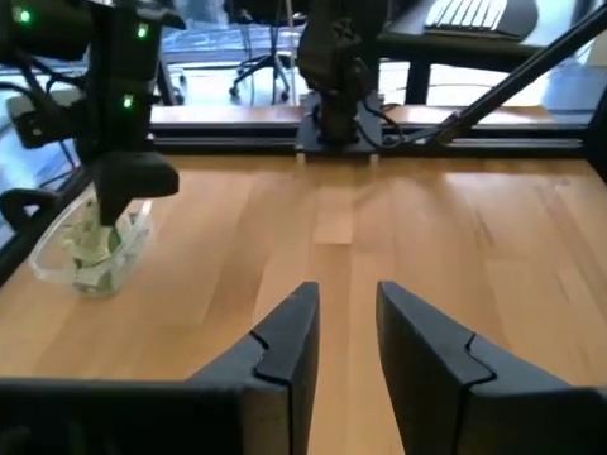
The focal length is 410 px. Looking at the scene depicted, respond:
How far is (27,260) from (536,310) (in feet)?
1.83

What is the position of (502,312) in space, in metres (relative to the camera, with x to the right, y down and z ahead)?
(0.190, 0.082, 0.391)

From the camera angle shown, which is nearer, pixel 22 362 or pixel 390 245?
pixel 22 362

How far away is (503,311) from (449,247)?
0.10 meters

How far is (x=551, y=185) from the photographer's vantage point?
1.786 ft

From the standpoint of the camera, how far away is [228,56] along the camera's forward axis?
2.72 meters

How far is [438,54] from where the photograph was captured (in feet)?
2.84

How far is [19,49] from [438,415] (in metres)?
0.36

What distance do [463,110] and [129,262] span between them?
480 mm

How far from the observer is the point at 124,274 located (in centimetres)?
44.2

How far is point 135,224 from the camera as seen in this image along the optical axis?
0.46 metres

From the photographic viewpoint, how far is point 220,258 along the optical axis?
46.4cm

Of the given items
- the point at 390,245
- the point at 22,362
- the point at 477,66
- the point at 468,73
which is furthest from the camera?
the point at 468,73

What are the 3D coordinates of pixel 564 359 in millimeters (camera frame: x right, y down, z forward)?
(224, 113, 349)

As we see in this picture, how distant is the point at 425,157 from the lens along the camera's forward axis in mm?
612

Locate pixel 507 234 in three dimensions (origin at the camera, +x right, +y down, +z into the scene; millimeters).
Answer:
(237, 8, 475)

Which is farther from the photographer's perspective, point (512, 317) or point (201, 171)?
point (201, 171)

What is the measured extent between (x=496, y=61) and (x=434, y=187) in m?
0.44

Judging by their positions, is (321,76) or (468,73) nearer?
(321,76)

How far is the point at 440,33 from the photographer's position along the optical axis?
2.791ft

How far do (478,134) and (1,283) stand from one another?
661 mm

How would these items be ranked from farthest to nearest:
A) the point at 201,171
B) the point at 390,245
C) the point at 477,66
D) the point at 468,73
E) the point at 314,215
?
the point at 468,73 > the point at 477,66 > the point at 201,171 > the point at 314,215 > the point at 390,245

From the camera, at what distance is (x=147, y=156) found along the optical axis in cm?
35.9
